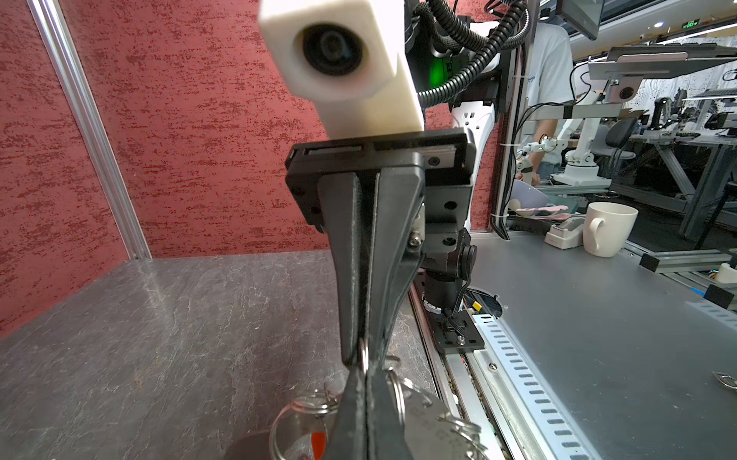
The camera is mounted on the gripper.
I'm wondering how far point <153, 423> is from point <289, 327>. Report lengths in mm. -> Approximately 190 mm.
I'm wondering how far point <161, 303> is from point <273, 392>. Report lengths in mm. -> Approximately 341 mm.
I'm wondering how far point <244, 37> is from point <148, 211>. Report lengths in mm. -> Approximately 498 mm.
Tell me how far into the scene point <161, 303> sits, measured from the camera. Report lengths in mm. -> Approximately 511 mm.
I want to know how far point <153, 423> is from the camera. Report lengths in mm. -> Approximately 305 mm.
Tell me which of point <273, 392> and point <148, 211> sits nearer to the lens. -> Point <273, 392>.
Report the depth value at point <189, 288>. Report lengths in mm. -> Approximately 555 mm.
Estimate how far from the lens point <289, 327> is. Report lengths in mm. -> Approximately 440 mm.
